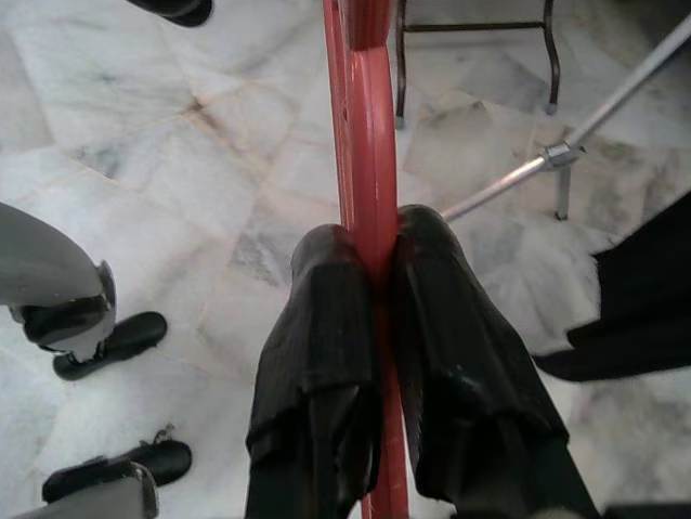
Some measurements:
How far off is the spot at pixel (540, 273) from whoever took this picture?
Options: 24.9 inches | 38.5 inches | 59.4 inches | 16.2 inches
38.5 inches
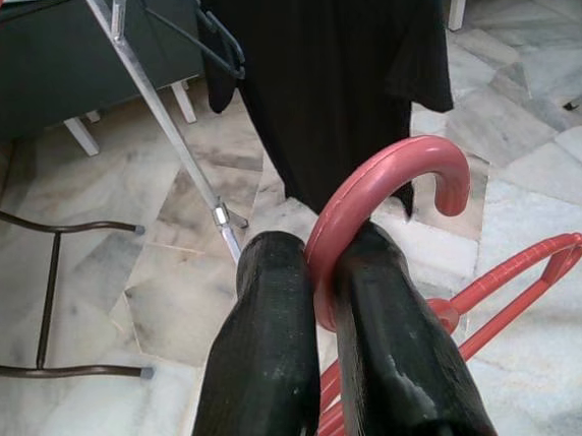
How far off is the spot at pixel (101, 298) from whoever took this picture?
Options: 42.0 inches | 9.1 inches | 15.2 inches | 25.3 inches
42.0 inches
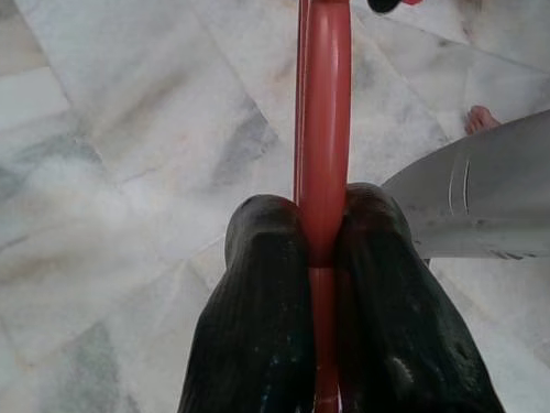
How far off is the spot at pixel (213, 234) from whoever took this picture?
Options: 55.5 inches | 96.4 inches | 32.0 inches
32.0 inches
